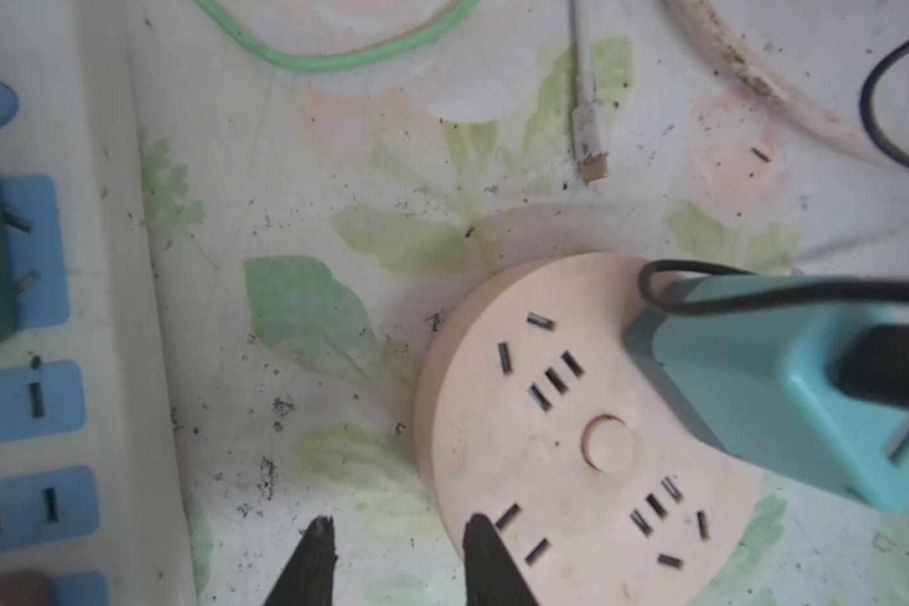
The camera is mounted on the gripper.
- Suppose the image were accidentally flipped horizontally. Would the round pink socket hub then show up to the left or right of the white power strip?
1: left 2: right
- 1
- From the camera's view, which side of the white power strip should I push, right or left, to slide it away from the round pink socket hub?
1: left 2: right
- 2
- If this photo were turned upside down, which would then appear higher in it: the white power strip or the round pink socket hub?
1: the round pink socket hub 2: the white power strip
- 1
